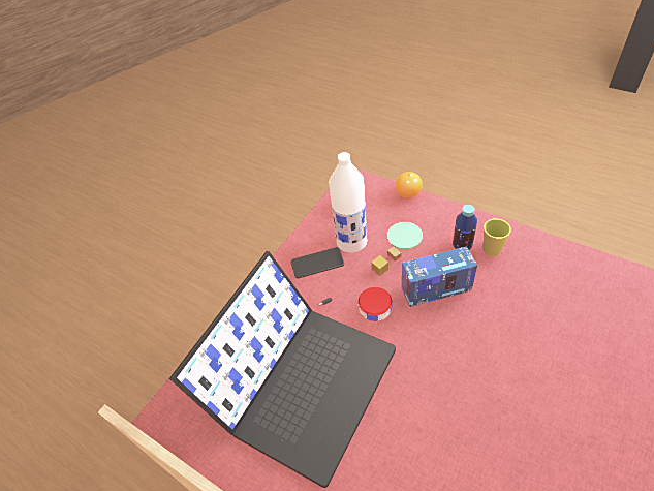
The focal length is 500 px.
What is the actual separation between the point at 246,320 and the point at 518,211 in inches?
68.35

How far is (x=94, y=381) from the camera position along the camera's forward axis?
6.717 feet

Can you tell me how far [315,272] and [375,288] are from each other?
0.18m

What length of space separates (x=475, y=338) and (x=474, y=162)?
1665 millimetres

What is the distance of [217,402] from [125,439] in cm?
105.3

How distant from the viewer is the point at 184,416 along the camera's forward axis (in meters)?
1.14

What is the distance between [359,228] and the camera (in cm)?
133.4

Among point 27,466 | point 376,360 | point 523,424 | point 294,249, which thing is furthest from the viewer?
point 27,466

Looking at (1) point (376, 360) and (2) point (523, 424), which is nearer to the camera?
(2) point (523, 424)

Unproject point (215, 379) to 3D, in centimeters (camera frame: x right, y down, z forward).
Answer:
(-23.5, 28.3, 105.3)

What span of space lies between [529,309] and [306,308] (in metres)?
0.55

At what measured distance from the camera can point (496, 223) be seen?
1320 mm

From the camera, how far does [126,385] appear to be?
79.69 inches

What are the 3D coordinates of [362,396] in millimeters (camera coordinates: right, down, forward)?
(79, 338, 1118)

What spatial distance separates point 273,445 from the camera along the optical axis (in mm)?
1068

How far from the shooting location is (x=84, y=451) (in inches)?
73.48

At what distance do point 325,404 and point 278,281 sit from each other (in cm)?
30.1

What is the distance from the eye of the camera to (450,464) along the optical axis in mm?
1019

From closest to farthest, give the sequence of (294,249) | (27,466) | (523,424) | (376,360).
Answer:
1. (523,424)
2. (376,360)
3. (294,249)
4. (27,466)

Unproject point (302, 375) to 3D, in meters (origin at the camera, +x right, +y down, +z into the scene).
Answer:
(-0.058, 0.304, 1.163)

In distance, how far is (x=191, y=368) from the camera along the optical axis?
100.8 cm

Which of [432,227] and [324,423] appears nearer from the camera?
[324,423]

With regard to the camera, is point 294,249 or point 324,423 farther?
point 294,249
